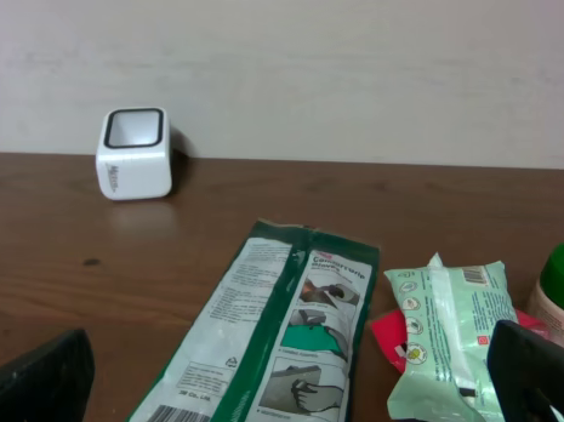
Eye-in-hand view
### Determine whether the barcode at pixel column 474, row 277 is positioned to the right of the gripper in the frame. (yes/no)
Yes

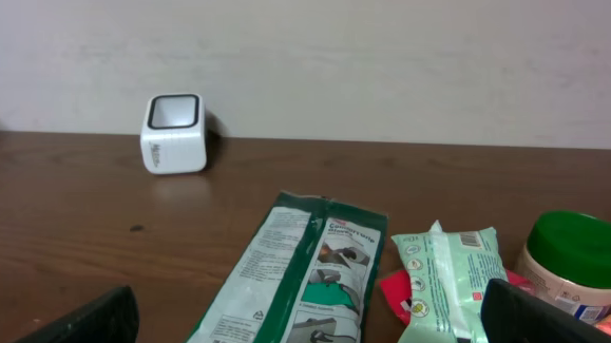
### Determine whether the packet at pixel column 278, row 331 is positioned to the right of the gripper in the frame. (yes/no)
No

